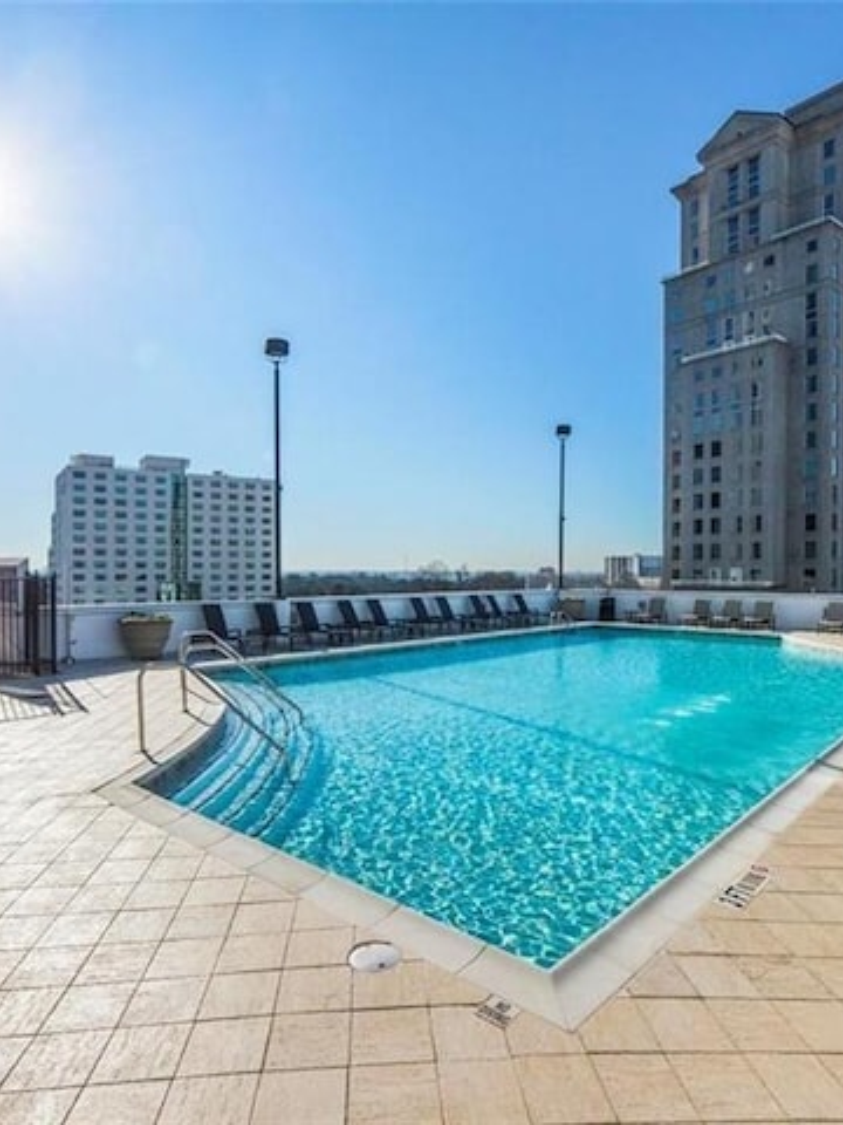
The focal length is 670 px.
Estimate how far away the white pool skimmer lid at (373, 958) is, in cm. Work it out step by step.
Opposite edges: (346, 956), (401, 956)
Physical span: about 22.4 cm
Span in the image = 401 - 346 = 55 px
Distance from the camera = focal length * physical span / span in the image = 670 * 22.4 / 55 = 272.9 cm
